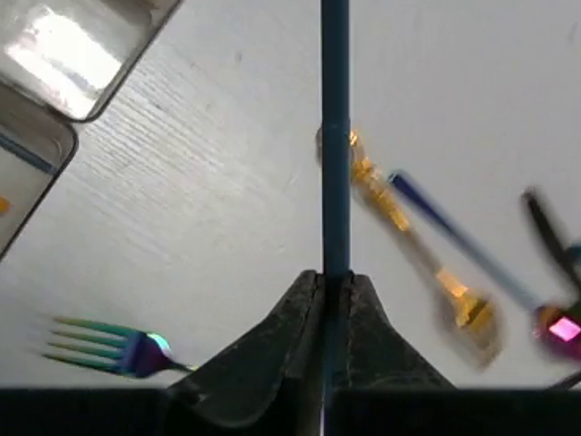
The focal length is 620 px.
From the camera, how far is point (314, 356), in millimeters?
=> 114
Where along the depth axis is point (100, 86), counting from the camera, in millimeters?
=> 309
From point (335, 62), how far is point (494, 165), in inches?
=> 12.3
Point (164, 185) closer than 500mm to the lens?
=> yep
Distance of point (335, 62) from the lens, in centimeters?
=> 12.8
